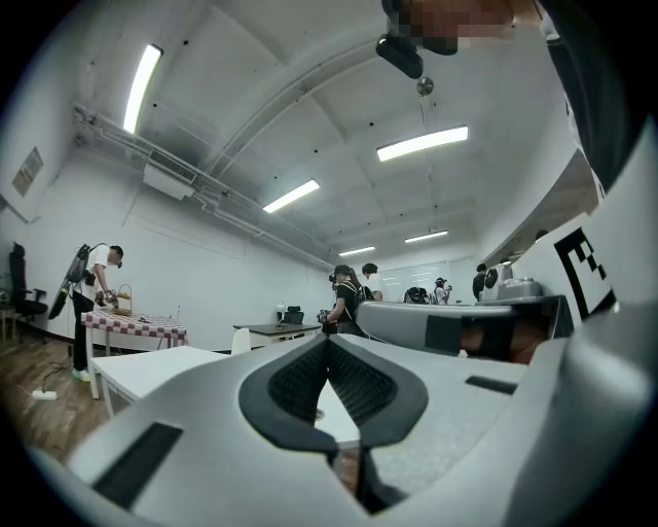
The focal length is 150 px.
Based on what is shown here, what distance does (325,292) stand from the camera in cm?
610.3

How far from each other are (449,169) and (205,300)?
566.5 centimetres

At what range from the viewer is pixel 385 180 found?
119.97 inches

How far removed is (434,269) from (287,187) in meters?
4.825

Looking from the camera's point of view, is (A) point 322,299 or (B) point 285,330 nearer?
(B) point 285,330

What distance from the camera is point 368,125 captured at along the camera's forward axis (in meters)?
1.885

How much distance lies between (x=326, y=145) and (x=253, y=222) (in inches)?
98.16

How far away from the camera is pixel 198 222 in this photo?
2553 millimetres

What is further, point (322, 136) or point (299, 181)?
point (299, 181)

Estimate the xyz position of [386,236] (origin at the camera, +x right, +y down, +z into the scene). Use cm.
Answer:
(208.8, -88.7, 529.7)

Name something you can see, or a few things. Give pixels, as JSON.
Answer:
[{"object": "checked-cloth table", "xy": [134, 327]}, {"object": "white table", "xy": [144, 372]}]

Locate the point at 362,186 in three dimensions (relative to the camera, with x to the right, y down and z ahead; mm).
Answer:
(787, -1678, 3261)

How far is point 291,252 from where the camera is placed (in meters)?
4.697

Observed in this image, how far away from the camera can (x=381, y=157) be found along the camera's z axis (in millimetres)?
1656

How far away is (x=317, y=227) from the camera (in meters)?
5.046

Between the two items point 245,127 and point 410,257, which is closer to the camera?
point 245,127

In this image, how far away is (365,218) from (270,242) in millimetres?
2814

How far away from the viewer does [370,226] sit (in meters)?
4.910
